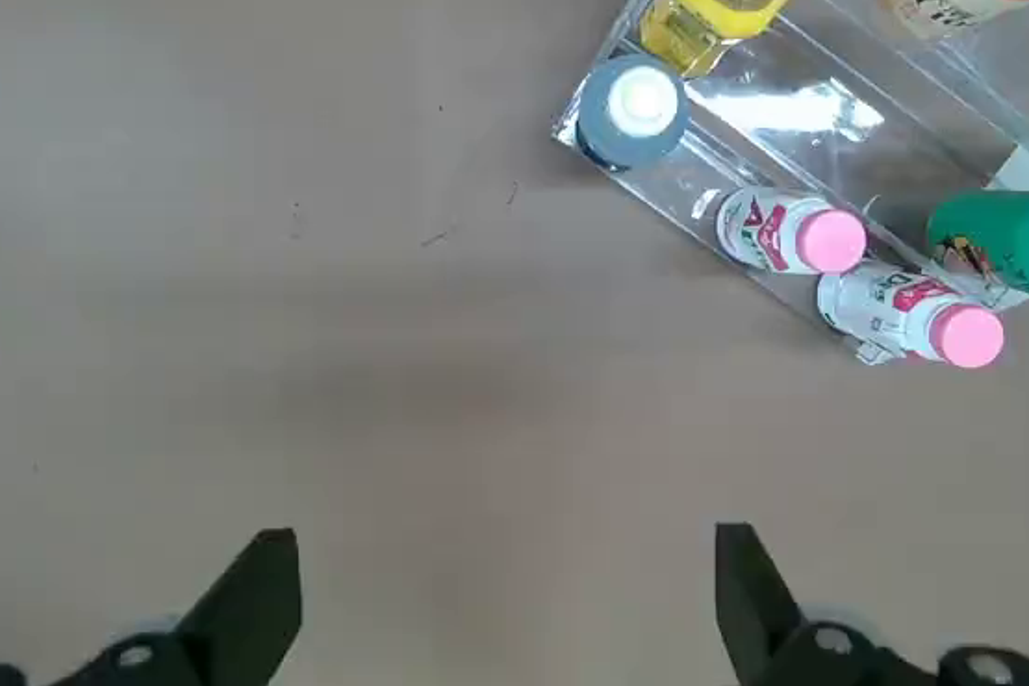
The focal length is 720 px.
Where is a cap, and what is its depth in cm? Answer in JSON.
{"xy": [965, 332], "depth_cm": 44.6}
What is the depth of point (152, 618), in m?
0.69
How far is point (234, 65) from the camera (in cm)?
62.7
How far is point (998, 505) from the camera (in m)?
0.67
